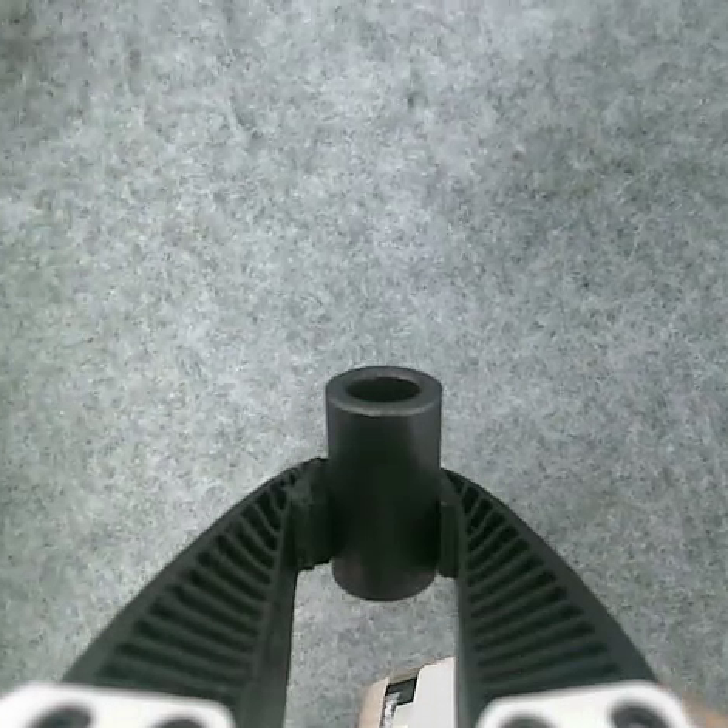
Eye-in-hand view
the black sleeve located at (382, 419) physical width (centimeters) = 2.0
object length the black sleeve located at (382, 419) (centimeters) = 4.3
depth reading for the black sleeve located at (382, 419) (centimeters) = 11.4
